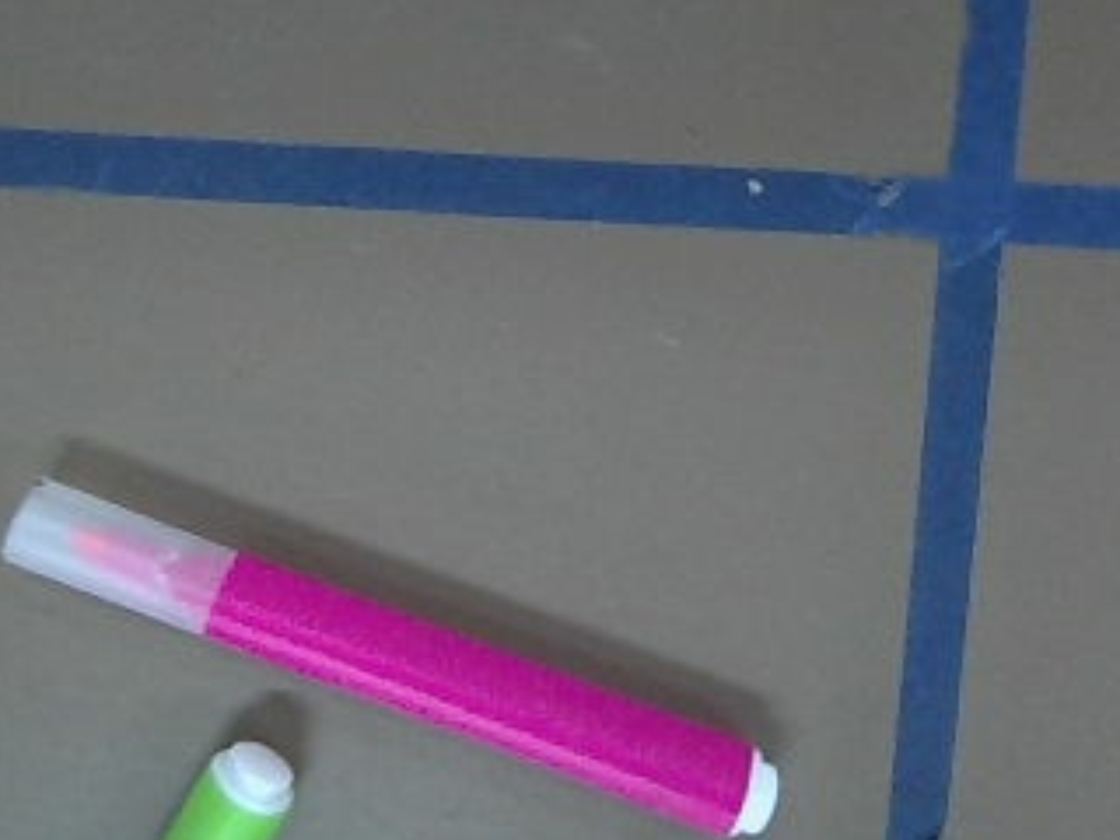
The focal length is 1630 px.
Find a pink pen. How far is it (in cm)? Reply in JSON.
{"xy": [680, 768], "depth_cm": 25.7}
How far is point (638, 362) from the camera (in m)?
0.26
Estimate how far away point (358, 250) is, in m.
0.26
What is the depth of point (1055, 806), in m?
0.27
